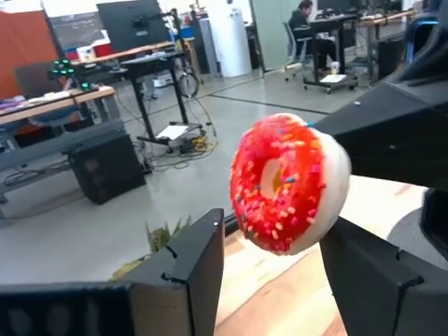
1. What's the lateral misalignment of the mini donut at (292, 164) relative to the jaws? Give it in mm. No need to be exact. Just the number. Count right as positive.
+3
